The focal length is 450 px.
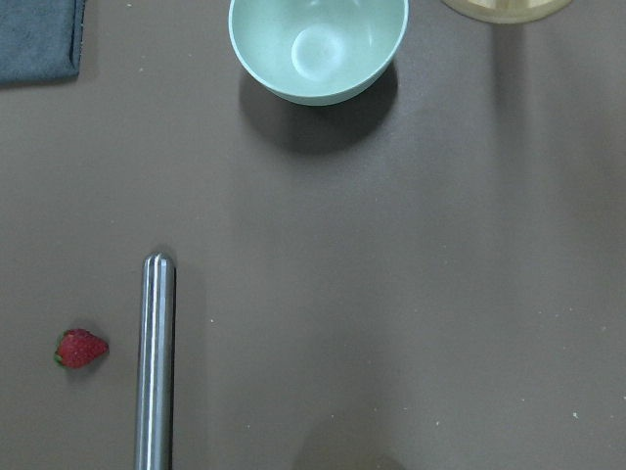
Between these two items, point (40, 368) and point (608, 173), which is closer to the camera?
point (608, 173)

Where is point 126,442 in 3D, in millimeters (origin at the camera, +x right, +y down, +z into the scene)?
(-148, 164, 356)

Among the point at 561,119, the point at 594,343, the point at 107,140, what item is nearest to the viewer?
the point at 594,343

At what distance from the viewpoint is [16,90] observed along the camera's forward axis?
420 millimetres

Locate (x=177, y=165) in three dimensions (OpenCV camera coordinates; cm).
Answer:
(-11.8, -5.8, 38.9)

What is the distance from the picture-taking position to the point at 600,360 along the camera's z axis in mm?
325

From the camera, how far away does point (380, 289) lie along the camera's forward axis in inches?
13.86

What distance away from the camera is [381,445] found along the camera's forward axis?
334mm

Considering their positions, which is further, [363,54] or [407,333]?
[363,54]

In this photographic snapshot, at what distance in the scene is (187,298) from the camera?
369mm

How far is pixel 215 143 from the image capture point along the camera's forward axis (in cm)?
38.8

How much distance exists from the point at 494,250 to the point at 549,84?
142 mm

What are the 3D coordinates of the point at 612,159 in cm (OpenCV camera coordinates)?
(23.0, -5.7, 34.7)

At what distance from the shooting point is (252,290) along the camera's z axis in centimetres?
36.4

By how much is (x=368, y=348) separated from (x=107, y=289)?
0.725 feet

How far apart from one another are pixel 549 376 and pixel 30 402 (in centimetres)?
40.8

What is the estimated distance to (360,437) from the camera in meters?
0.336

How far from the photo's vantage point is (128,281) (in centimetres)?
37.7

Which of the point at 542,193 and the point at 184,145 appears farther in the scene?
the point at 184,145

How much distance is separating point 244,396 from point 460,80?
12.07 inches

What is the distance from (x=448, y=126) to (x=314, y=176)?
0.379 ft

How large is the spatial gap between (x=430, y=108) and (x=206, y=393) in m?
0.291

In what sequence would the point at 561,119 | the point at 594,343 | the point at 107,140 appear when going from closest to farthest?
1. the point at 594,343
2. the point at 561,119
3. the point at 107,140
